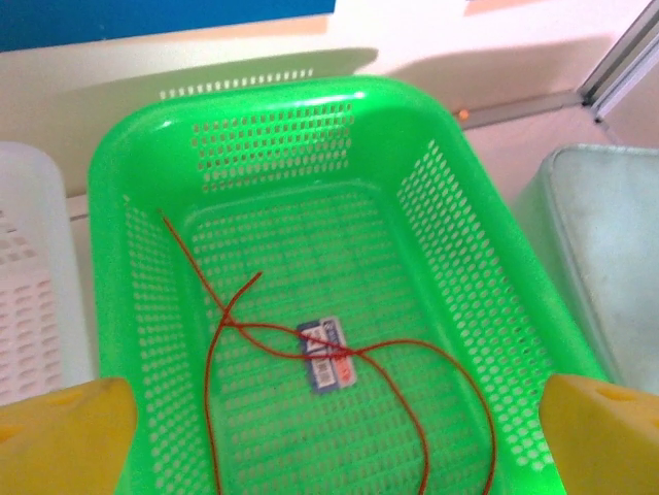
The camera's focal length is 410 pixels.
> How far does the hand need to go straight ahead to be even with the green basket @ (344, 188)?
approx. 0.304 m
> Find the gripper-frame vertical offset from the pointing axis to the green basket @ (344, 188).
down 0.045 m
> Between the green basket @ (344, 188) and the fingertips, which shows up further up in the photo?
the green basket @ (344, 188)
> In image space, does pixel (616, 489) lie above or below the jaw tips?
below
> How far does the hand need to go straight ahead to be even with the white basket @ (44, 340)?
approx. 0.161 m
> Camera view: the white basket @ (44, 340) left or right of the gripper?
left
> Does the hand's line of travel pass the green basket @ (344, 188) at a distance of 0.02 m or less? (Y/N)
N
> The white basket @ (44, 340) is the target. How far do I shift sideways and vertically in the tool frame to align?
left 0.209 m / down 0.114 m
